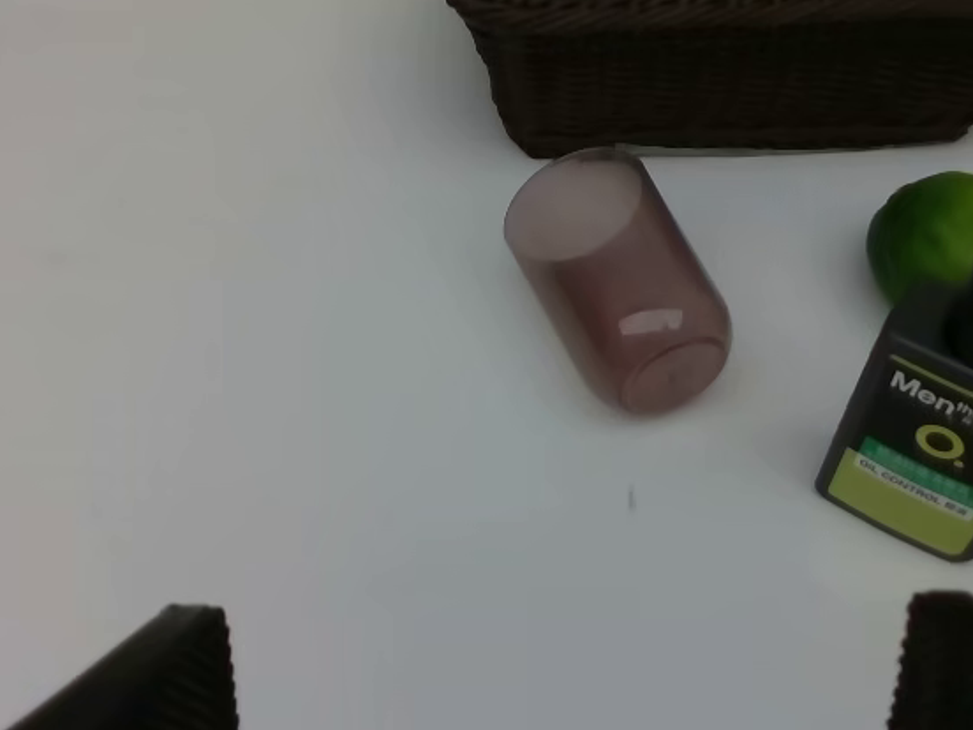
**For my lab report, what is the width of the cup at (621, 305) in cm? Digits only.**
5.5

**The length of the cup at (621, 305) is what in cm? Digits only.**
11.3

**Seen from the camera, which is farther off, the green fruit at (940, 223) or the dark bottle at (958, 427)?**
green fruit

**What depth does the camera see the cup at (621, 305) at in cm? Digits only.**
40.4

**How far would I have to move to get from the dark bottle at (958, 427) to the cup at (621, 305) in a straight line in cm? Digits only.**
12.6

